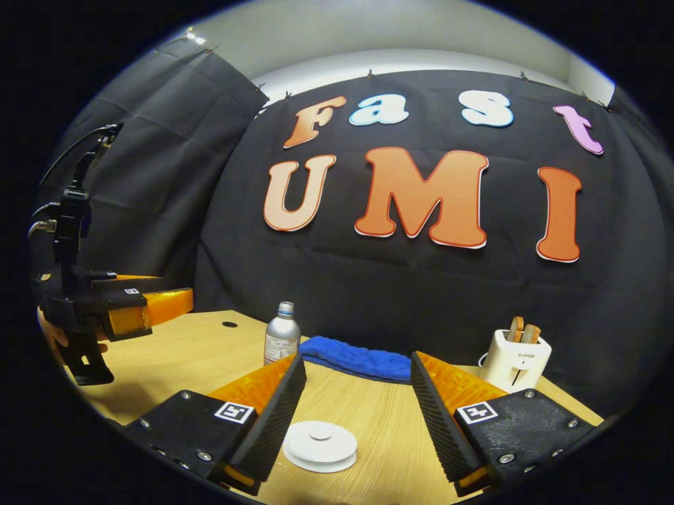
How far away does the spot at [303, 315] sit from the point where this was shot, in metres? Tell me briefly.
The spot at [303, 315] sits about 0.718 m away.
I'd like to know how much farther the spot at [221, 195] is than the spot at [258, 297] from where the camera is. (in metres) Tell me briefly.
My estimate is 0.177 m.
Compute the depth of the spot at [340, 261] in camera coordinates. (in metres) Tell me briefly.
Somewhere near 0.678 m.
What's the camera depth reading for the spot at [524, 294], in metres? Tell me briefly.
It's 0.417 m away.
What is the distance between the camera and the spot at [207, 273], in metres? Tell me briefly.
0.874 m.
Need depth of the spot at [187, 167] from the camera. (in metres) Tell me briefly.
Approximately 0.772 m.
